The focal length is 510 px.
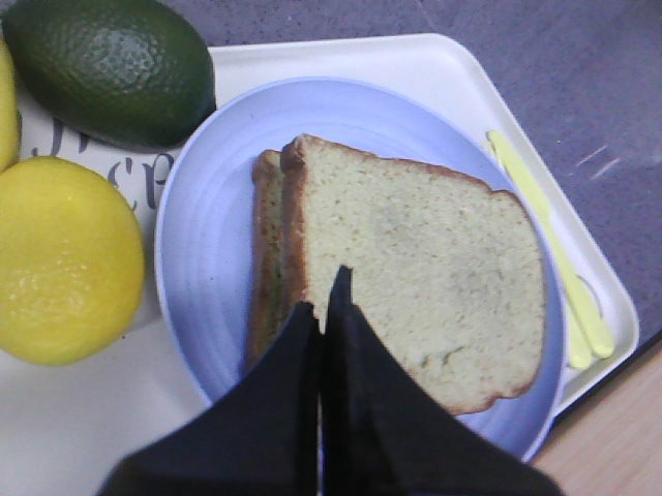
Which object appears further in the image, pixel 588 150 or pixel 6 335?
pixel 588 150

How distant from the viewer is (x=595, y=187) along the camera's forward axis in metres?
0.429

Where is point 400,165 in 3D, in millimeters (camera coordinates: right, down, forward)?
(32, -27, 233)

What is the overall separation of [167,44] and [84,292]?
0.359ft

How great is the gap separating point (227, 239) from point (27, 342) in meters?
0.105

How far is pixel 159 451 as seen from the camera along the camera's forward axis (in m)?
0.060

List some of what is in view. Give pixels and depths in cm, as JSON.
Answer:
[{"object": "bread", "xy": [414, 280], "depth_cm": 22.3}, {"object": "dark green fruit", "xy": [104, 67], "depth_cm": 20.5}]

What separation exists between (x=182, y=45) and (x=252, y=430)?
0.643 ft

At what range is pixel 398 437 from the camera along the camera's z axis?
6.7 cm

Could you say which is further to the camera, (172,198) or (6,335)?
(172,198)

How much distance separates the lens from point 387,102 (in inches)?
12.43

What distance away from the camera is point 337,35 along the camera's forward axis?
37.3 centimetres

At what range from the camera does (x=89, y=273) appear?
18.3 centimetres

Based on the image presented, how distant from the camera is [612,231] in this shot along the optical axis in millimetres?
410

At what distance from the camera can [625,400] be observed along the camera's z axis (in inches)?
11.96

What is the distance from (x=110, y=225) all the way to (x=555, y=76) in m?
0.442

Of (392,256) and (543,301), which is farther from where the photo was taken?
(543,301)

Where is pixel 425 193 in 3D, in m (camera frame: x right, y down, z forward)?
(0.044, -0.015, 0.237)
